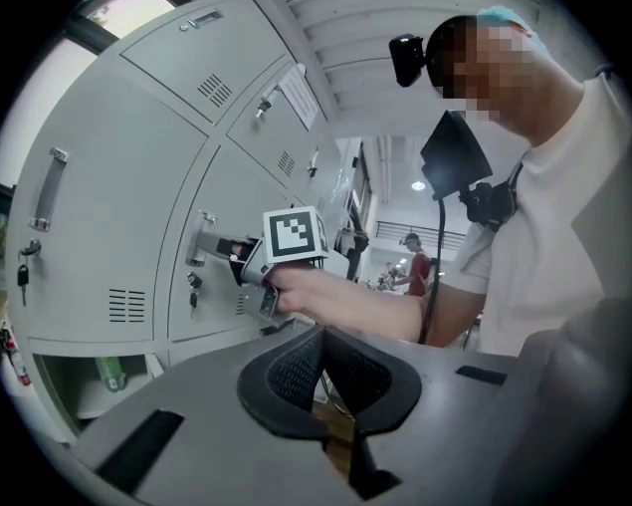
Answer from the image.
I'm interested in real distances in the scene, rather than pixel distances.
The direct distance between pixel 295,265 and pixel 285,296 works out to 4.5 cm.
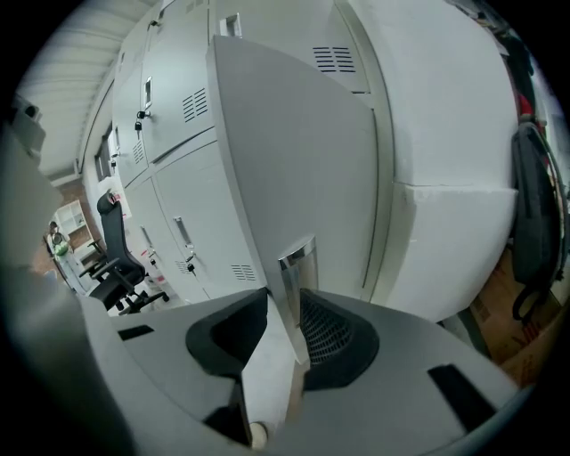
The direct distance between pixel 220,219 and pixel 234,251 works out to 9.5 cm.
